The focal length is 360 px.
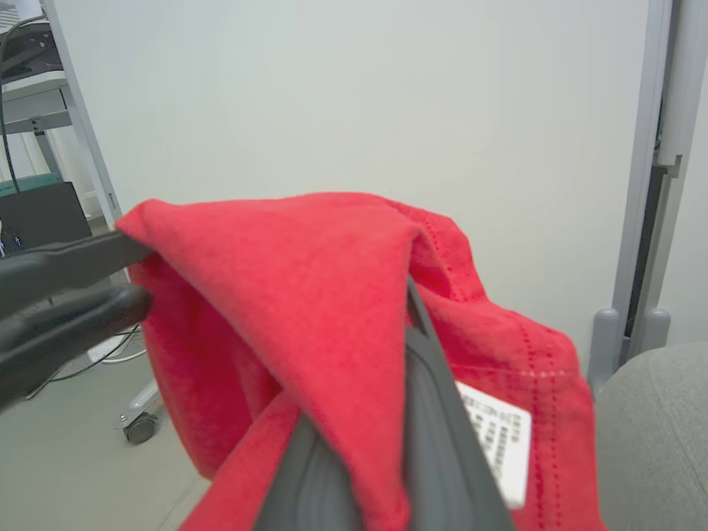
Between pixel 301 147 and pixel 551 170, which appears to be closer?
pixel 551 170

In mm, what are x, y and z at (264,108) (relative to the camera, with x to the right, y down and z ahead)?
(-153, -268, 624)

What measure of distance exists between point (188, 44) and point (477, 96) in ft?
1.590

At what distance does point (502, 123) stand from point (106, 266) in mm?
553

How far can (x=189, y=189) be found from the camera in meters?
0.733

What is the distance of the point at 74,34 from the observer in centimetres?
66.7

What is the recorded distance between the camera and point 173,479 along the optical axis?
716mm

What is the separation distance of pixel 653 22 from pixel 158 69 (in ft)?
2.529

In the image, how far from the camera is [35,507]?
0.703 m

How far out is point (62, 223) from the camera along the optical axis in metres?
1.844

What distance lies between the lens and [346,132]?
60.1 cm

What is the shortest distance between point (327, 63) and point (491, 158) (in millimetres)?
297

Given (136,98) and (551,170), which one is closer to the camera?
(551,170)

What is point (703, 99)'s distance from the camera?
438mm

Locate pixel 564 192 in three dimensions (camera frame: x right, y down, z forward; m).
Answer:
(0.332, -0.116, 0.540)

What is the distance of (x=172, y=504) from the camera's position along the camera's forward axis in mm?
664

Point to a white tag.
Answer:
[498,435]
